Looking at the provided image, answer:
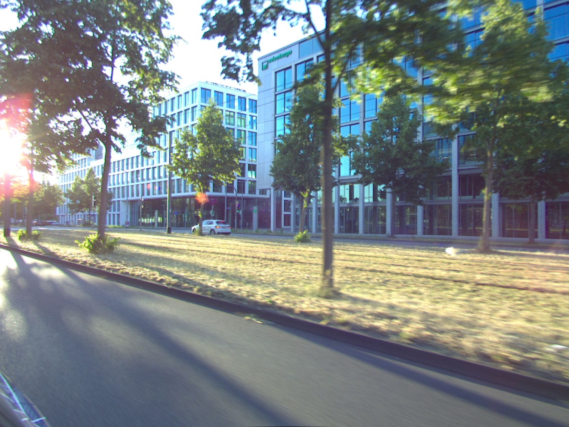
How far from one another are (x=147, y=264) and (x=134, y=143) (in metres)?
3.82

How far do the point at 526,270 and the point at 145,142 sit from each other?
11326mm

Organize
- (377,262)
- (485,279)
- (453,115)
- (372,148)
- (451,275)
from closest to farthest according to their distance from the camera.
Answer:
1. (453,115)
2. (485,279)
3. (451,275)
4. (377,262)
5. (372,148)

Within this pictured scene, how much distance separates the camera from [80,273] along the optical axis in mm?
9781

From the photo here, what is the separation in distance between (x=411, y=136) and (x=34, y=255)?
84.5 feet

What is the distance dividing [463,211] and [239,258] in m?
35.0

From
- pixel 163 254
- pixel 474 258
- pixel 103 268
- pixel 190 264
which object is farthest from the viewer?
pixel 163 254

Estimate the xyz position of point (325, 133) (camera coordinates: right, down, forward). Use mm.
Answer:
(669, -1254, 5681)

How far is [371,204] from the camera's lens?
45609 millimetres

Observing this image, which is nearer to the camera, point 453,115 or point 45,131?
point 453,115

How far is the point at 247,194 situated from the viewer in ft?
247

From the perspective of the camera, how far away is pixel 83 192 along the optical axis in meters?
70.6

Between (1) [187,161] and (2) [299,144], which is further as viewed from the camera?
(1) [187,161]

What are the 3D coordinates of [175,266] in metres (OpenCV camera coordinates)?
(-2.99, 1.41, 9.82)

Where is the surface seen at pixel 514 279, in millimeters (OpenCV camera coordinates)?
(5075, 1417, 7733)

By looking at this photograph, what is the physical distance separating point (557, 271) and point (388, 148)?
21790 mm

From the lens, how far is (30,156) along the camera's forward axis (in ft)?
64.1

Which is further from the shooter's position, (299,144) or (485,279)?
(299,144)

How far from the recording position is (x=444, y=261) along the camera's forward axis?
11188 mm

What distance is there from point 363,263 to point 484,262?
3.90 m

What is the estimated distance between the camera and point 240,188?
245 feet

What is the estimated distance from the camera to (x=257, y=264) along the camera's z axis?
1065 cm

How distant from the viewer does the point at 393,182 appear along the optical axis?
98.5 ft
